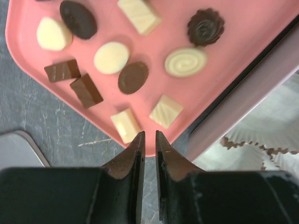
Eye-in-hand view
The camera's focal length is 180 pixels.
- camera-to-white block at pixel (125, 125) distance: 20 centimeters
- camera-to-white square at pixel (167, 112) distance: 18 centimeters
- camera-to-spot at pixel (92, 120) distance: 22 centimeters
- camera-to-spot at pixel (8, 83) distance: 25 centimeters
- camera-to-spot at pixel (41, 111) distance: 25 centimeters
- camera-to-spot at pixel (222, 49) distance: 16 centimeters
